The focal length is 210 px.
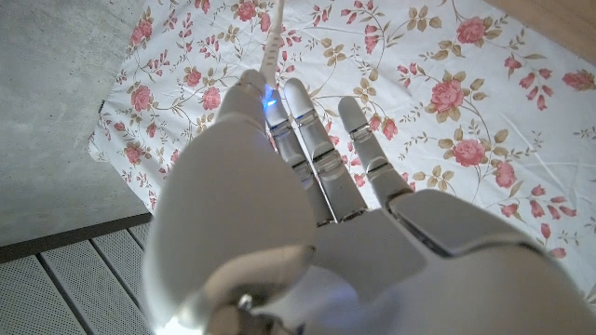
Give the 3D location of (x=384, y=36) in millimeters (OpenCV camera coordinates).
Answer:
(194, -267, 443)

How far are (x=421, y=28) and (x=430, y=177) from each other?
0.915 ft

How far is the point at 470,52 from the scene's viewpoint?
1.301 ft

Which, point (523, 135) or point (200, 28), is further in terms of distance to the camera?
point (200, 28)

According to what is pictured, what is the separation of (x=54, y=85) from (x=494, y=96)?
1.24m

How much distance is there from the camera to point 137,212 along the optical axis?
144.3 centimetres

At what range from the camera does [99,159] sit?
0.76 metres

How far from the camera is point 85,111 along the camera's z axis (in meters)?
0.83

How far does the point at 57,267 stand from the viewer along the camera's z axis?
0.96 meters

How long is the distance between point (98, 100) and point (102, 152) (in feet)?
0.85

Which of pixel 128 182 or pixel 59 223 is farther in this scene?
pixel 59 223

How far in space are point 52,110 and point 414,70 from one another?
1.16 meters

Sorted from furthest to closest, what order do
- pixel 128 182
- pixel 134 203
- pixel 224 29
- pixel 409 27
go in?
pixel 134 203, pixel 128 182, pixel 224 29, pixel 409 27

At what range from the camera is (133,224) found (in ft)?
4.56

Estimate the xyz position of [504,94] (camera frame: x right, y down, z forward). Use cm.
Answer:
(38.7, -13.2, 38.0)

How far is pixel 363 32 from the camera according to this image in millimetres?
456

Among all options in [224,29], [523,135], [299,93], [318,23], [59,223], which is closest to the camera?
[299,93]

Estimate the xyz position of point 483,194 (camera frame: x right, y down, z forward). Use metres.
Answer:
(0.351, 0.036, 0.382)

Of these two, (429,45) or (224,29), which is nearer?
(429,45)

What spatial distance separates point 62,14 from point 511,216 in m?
1.23

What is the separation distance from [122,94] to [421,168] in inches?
35.74

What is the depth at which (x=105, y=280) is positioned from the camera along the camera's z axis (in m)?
1.05

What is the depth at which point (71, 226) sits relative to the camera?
110.9 centimetres
